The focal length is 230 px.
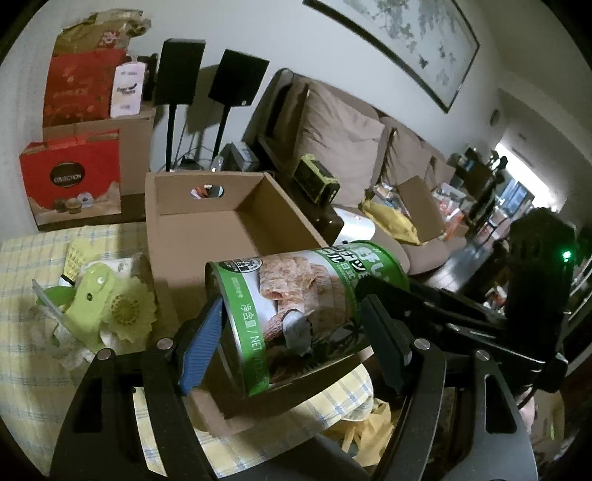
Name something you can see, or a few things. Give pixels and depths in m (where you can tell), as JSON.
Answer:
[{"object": "open cardboard box", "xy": [222, 237], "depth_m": 0.395}, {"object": "green snack can", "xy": [296, 311], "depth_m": 0.114}, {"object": "yellow checked cloth", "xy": [30, 355]}, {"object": "brown sofa", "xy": [344, 148], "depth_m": 0.981}]

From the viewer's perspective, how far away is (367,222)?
2.697 ft

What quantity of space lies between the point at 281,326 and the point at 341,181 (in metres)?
0.997

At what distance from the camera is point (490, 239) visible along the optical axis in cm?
339.7

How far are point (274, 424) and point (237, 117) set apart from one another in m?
1.177

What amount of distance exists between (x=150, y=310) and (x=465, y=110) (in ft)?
9.676

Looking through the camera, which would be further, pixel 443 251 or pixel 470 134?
pixel 470 134

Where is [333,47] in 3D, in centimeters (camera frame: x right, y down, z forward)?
(21.0, -100.9, 87.6)

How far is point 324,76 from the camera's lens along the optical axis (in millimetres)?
999

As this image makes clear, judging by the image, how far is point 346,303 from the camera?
0.128m

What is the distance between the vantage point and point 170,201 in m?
0.359

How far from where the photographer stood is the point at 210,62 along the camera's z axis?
2.370 ft

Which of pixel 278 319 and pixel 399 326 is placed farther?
pixel 278 319

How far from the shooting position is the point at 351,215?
2.696ft

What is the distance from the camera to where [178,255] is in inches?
12.92

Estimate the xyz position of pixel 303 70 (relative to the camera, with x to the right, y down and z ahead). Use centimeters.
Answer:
(4.6, -85.3, 93.2)

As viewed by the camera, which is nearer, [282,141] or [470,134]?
[282,141]

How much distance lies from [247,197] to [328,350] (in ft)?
1.246
